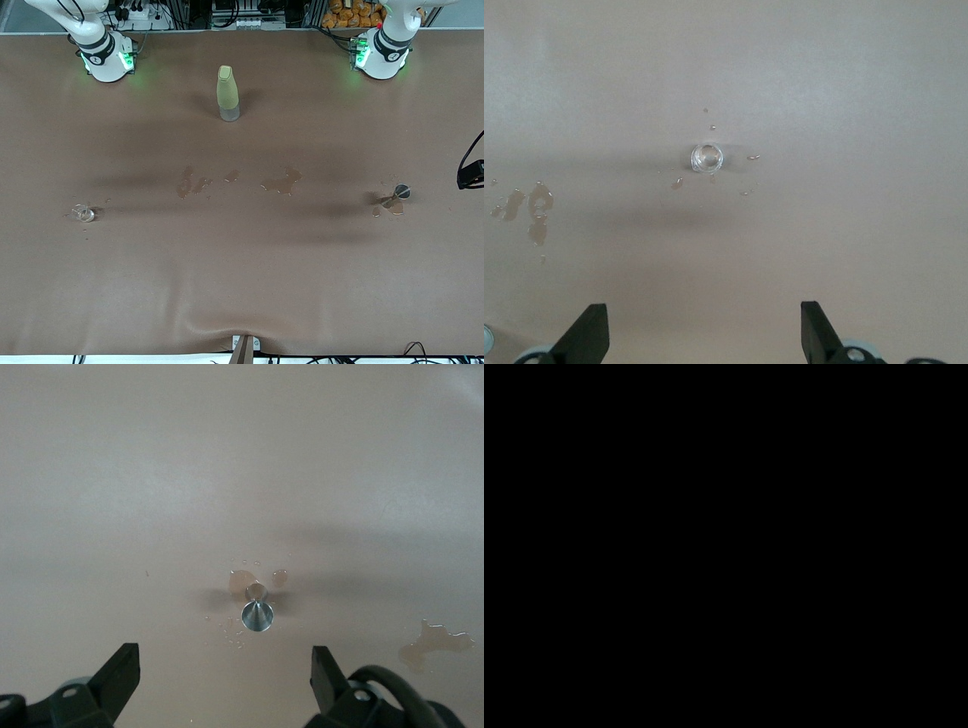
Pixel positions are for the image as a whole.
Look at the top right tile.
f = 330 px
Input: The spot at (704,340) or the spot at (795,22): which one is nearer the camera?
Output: the spot at (795,22)
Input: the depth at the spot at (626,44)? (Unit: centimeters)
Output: 56cm
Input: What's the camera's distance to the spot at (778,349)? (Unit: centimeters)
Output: 65cm
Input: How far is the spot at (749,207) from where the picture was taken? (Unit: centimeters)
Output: 60cm
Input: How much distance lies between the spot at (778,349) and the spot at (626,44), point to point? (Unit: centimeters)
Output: 63cm
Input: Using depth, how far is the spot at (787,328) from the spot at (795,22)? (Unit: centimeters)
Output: 56cm
